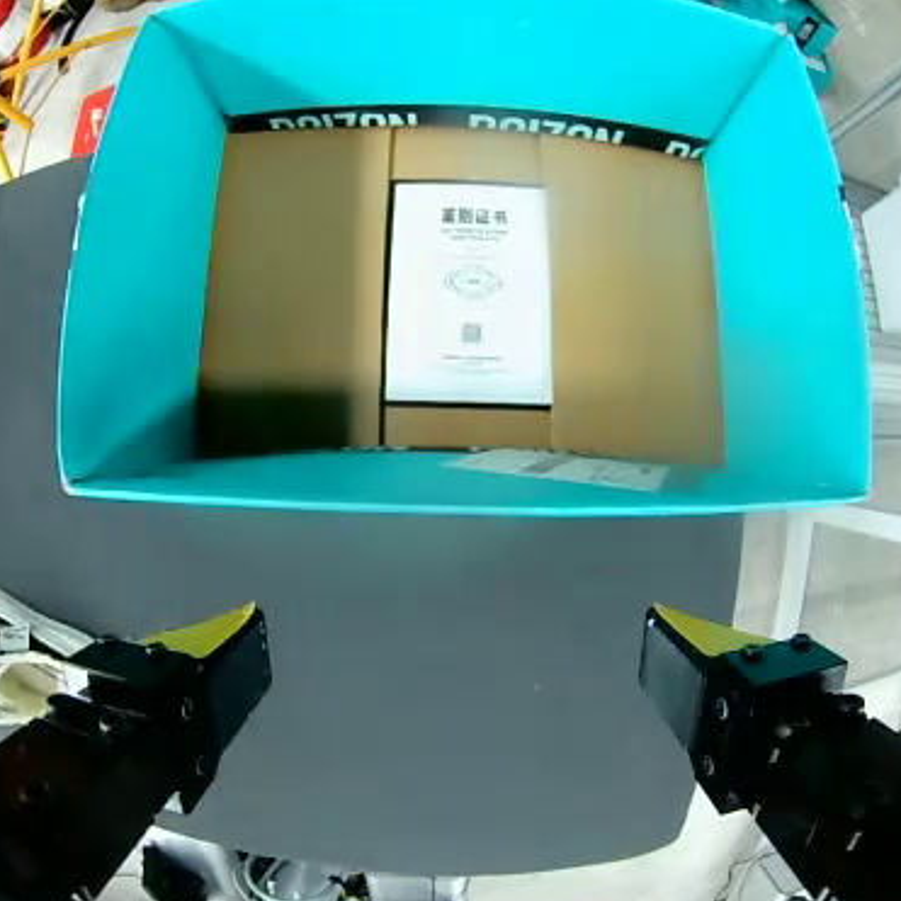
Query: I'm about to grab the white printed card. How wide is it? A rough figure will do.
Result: 11cm
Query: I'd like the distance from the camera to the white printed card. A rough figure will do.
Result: 35cm
